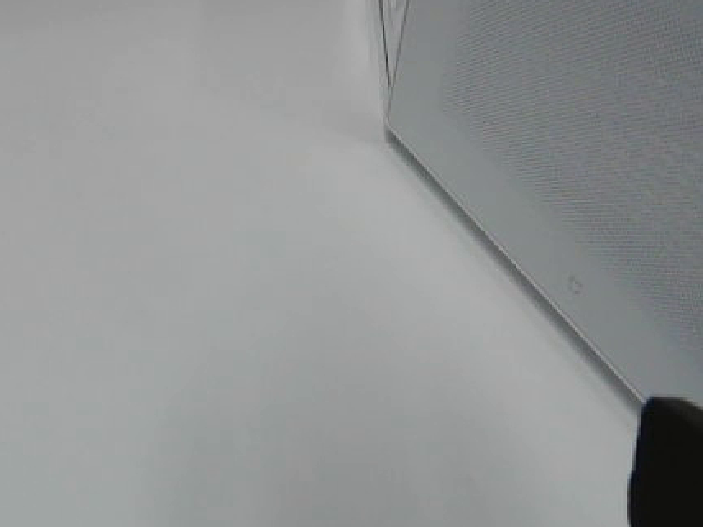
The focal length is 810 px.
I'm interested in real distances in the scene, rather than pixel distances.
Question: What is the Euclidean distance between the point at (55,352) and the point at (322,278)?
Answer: 5.7 inches

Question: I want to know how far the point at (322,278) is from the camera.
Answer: 17.7 inches

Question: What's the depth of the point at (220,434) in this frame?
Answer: 14.9 inches

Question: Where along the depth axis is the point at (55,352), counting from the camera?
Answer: 15.6 inches

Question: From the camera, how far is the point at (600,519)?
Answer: 14.7 inches

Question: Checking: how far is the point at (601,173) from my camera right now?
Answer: 14.9 inches

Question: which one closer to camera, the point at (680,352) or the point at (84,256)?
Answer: the point at (680,352)

